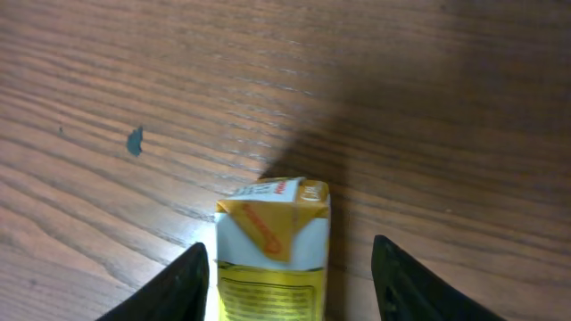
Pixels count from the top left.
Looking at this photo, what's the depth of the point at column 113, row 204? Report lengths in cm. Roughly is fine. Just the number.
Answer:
16
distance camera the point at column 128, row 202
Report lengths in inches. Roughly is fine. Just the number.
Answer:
6
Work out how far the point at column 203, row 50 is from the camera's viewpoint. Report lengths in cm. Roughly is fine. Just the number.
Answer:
15
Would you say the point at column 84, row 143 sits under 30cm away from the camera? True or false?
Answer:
true
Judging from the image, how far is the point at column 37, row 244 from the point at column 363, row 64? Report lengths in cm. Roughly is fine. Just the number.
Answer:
21
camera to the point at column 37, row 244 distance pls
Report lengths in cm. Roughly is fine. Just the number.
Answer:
17
